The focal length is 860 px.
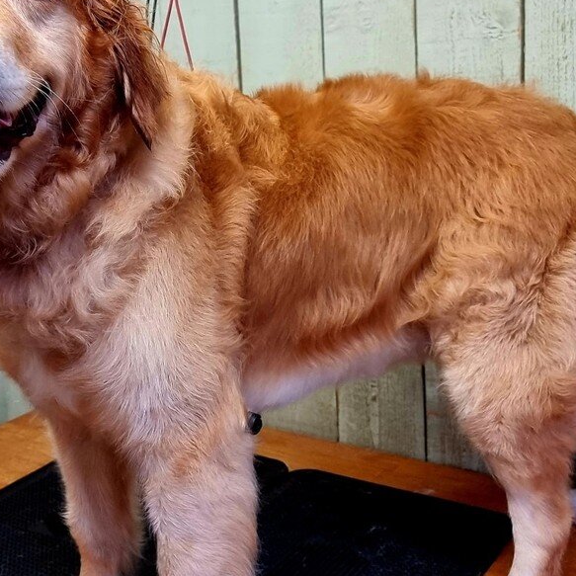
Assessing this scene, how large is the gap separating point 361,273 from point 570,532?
614mm

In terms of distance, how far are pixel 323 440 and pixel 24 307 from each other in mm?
1087

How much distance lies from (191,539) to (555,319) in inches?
24.8

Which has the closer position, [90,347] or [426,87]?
[90,347]

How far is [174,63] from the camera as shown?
1.34 m

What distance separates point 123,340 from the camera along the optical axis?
3.64 ft

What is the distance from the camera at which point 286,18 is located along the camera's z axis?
6.16 feet

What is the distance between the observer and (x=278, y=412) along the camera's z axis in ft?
7.00

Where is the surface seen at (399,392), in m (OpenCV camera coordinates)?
(0.25, 0.24, 1.93)

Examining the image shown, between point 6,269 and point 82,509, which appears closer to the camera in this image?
point 6,269

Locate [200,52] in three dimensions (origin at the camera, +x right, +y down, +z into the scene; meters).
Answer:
(-0.20, -0.54, 2.01)

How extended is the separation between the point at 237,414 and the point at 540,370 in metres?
0.47

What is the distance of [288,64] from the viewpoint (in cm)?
190

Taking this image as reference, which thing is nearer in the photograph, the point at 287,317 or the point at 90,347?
the point at 90,347

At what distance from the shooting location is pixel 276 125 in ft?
4.37

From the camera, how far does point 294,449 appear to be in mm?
2023

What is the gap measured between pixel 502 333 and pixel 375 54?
746mm

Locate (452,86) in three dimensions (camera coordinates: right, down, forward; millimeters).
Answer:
(269, -329, 1433)

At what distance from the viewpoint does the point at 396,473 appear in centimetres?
187

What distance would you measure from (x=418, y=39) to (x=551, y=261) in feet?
2.09

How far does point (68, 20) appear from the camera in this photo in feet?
3.56
